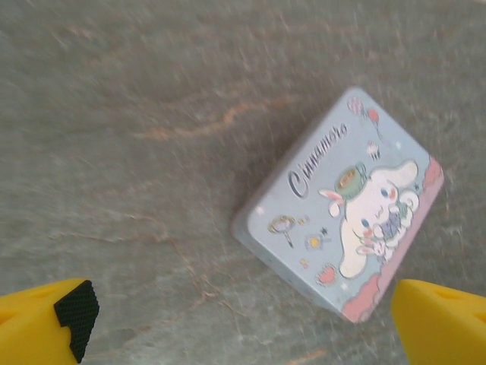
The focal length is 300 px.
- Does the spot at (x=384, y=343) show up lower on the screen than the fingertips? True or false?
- true
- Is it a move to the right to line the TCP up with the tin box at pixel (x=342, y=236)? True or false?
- true
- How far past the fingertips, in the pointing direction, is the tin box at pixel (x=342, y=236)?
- roughly 0.133 m
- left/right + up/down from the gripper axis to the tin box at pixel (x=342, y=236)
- right: 0.081 m; down: 0.073 m
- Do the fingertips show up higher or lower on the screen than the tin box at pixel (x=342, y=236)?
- lower
